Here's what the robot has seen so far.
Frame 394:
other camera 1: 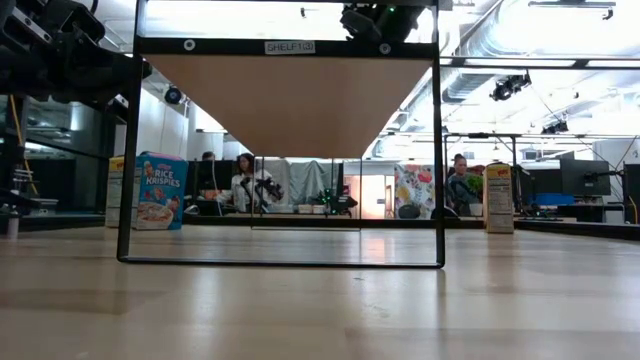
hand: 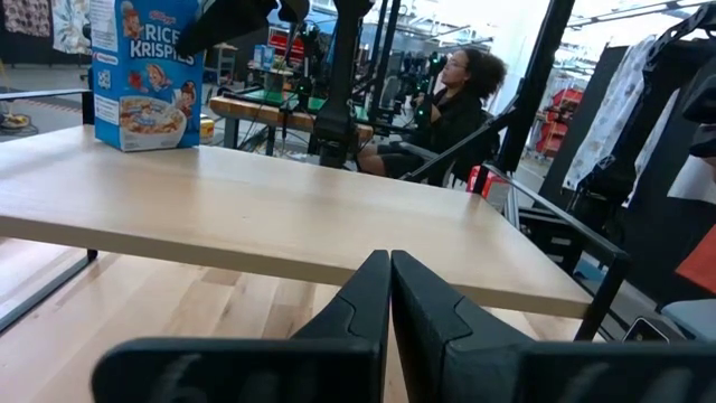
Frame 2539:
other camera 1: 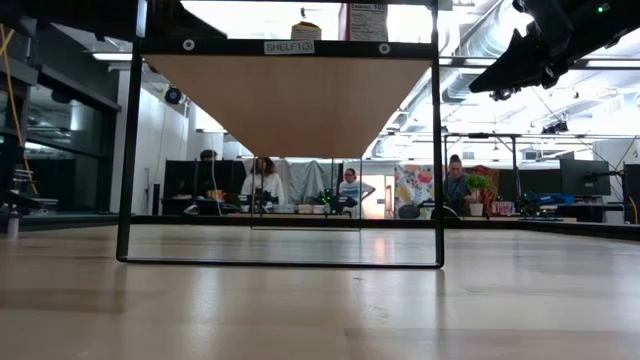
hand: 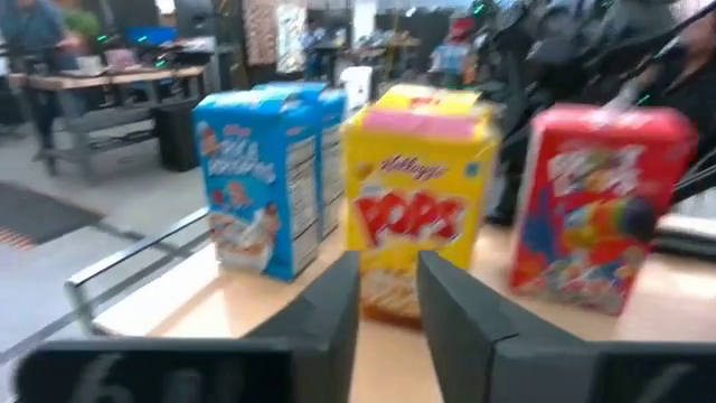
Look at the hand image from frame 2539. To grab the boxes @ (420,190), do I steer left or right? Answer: right
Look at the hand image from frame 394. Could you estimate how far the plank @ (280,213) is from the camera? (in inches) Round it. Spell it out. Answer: nine inches
